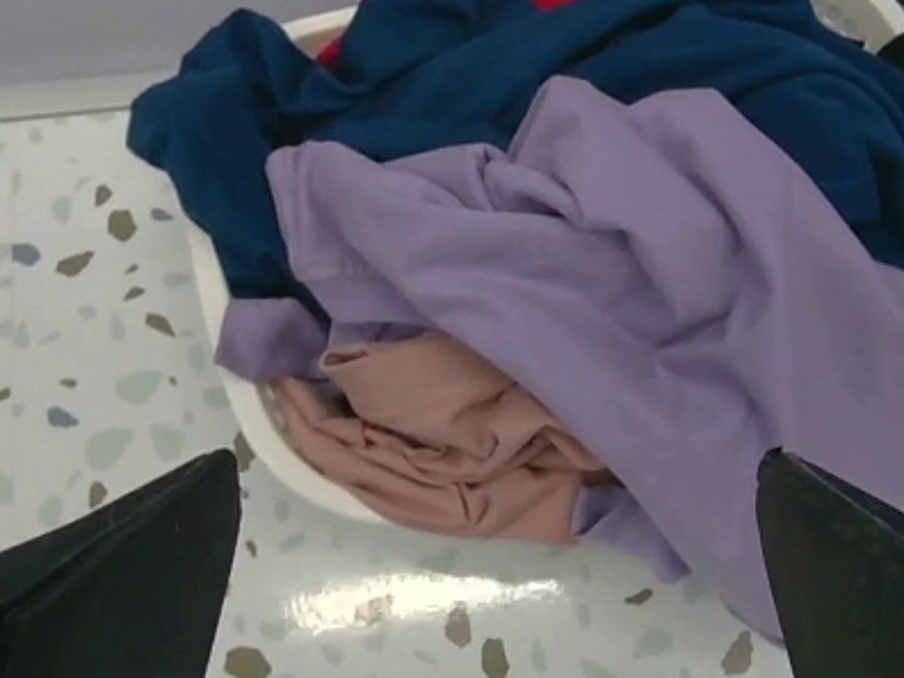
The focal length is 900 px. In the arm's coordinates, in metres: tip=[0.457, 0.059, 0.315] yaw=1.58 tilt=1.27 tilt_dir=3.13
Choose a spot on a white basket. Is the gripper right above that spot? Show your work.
White basket: at (854, 5)
Spot straight below the gripper: (469, 647)
Gap right in the image ≈ 0.191 m
Gap up in the image ≈ 0.304 m
Image right, in the arm's axes = (cos(yaw), sin(yaw)) = (cos(1.58), sin(1.58)) = (-0.009, 1.000)
Image up, in the arm's axes = (-sin(yaw), cos(yaw)) = (-1.000, -0.009)
Move = gap right * image right + gap up * image up = 0.191 * (-0.009, 1.000) + 0.304 * (-1.000, -0.009) = (-0.306, 0.188) m
Target = tip + move = (0.457, 0.059) + (-0.306, 0.188) = (0.151, 0.247) m
Length of the move = sqrt((-0.306)^2 + 0.188^2) = 0.359 m
Lined up (within 0.02 m)? 0.359 >= 0.02, so no
